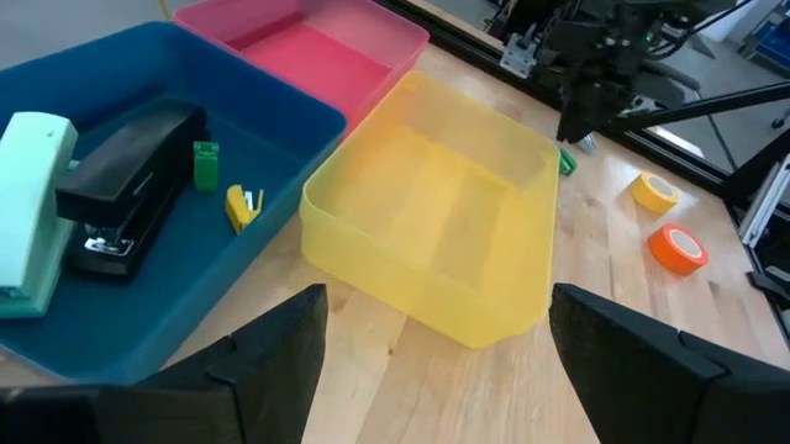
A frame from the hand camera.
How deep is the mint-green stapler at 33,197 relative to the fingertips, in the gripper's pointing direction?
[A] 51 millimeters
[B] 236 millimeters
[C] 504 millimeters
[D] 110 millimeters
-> [D]
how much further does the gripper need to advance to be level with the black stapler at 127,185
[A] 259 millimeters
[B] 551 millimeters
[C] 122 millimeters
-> [C]
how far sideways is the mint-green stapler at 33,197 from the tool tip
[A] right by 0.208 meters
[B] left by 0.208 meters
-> [B]
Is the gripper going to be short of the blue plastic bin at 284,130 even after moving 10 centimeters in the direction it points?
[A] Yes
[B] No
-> [A]
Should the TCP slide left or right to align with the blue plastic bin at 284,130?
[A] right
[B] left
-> [B]
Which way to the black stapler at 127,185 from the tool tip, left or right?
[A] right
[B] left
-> [B]
